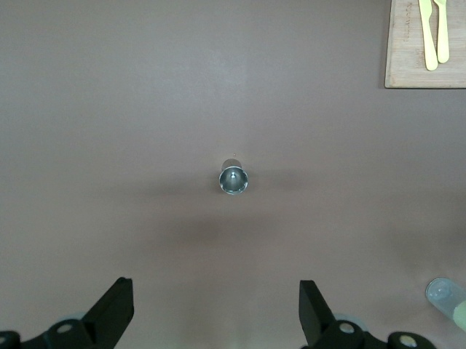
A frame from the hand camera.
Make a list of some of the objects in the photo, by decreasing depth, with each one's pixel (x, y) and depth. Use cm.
clear plastic bottle: [447, 296], 63.5 cm
wooden cutting board: [405, 67], 54.5 cm
yellow knife: [424, 14], 52.4 cm
small metallic cup: [233, 179], 48.0 cm

